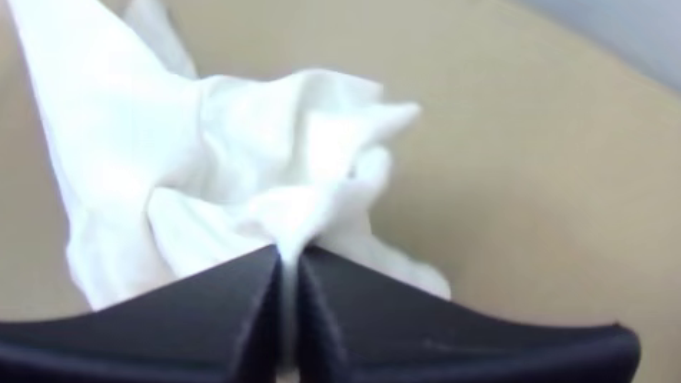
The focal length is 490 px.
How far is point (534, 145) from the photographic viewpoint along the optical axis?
429 millimetres

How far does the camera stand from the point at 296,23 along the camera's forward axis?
0.522 m

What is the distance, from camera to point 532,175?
418 millimetres

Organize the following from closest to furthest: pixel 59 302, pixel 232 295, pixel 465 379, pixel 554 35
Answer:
pixel 465 379 → pixel 232 295 → pixel 59 302 → pixel 554 35

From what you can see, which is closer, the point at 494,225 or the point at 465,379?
the point at 465,379

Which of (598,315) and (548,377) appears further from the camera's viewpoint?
(598,315)

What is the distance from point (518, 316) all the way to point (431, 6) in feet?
1.117

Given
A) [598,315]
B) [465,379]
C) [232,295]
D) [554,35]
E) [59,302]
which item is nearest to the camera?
[465,379]

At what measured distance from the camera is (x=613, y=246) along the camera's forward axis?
380 mm

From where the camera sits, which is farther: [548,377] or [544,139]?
[544,139]

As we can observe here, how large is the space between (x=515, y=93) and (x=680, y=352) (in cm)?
29.4

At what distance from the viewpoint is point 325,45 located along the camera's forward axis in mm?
503

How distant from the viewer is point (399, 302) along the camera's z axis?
2.64 inches

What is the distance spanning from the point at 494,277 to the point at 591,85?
229 mm

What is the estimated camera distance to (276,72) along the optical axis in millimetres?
494

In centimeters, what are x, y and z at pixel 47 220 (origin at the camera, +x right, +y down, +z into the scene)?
(-29.9, 3.9, 44.4)

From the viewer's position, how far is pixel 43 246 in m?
0.431

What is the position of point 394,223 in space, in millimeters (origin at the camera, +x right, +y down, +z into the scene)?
(45, 27, 413)

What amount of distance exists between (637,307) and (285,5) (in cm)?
48.4

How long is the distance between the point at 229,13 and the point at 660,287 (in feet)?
1.768

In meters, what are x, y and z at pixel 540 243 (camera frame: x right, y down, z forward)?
(0.168, 0.047, 0.391)

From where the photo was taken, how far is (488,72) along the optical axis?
1.541 feet

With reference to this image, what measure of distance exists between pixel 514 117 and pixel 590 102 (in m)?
0.087
